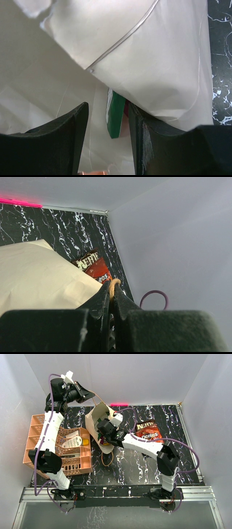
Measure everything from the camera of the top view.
farther item, the spot at pixel x=179, y=151 vs the spot at pixel x=222, y=64: The spot at pixel x=222, y=64
3D dist the spot at pixel x=136, y=20 to the spot at pixel x=149, y=84: 4.3 cm
farther one between the spot at pixel x=136, y=20 and the spot at pixel x=143, y=111: The spot at pixel x=143, y=111
camera range to the spot at pixel x=158, y=49: 9.8 cm
